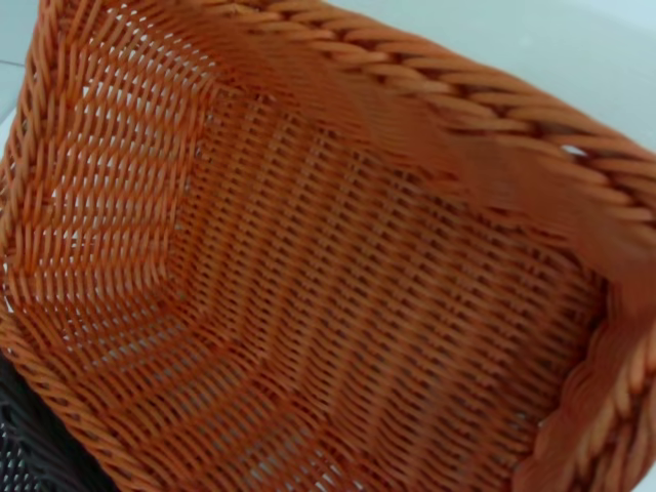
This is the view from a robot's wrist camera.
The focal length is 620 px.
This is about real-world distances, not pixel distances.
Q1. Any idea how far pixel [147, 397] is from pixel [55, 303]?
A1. Around 7.7 cm, point to point.

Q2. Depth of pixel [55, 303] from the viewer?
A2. 32.4 cm or so.

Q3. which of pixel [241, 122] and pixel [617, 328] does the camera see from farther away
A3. I think pixel [241, 122].

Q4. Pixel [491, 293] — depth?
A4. Close to 24.3 cm.

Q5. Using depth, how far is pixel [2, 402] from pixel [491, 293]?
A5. 22.7 cm or so.

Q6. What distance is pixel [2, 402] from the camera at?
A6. Estimated at 29.0 cm.

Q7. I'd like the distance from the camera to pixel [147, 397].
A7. Roughly 29.3 cm.

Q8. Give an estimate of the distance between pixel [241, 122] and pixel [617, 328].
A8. Looks like 19.9 cm.

